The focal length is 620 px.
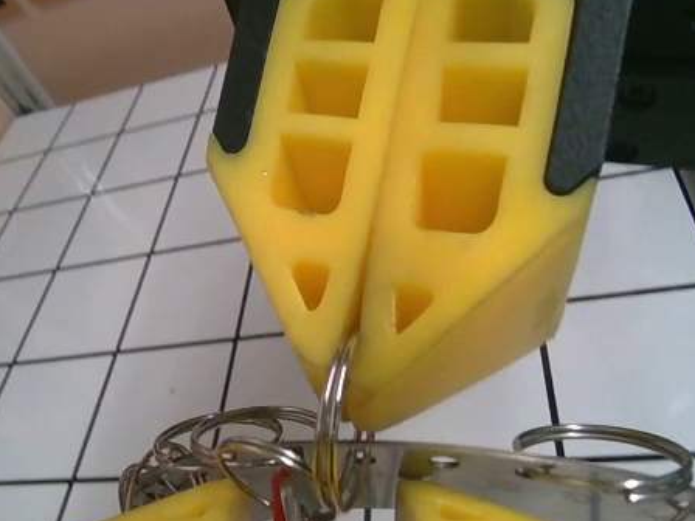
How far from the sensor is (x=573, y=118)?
0.075m

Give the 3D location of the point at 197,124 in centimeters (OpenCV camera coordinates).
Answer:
(-15.5, -14.0, 63.4)

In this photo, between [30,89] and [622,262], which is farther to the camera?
[30,89]

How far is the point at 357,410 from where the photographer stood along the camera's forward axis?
77 mm

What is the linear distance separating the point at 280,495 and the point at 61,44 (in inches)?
33.29

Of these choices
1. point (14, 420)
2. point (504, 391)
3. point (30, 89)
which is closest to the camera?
point (504, 391)

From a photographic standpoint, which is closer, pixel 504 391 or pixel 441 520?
pixel 441 520

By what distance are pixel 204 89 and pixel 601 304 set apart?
490mm

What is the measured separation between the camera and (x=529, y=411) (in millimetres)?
332

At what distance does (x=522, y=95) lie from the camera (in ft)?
0.264

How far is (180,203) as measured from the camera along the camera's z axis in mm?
550

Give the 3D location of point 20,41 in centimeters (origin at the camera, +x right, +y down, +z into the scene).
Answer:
(-42.9, -28.9, 79.0)

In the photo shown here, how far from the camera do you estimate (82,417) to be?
0.417 m

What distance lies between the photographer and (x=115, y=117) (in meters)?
0.702

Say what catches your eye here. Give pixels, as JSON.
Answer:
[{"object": "small wire ring", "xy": [337, 383]}]

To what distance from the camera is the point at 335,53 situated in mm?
84

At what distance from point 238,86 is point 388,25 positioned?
22 mm
